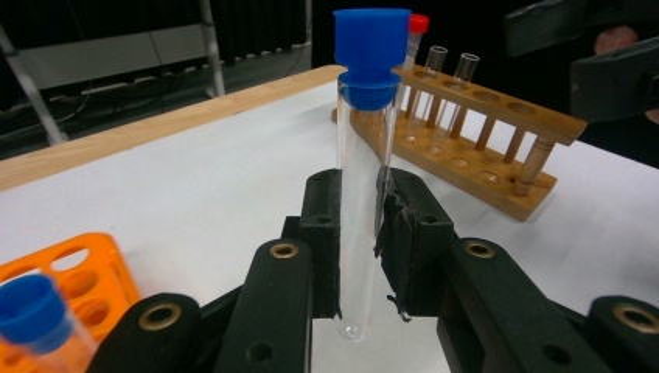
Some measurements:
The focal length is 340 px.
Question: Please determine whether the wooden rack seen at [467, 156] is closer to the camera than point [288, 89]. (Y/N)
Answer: Y

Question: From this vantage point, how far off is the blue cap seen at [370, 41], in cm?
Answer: 6.3

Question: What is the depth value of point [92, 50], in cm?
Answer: 136.4

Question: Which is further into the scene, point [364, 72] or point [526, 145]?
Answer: point [526, 145]

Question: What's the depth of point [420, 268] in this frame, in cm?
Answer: 6.8

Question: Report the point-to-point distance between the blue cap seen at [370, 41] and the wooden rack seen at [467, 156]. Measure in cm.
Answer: 31.1

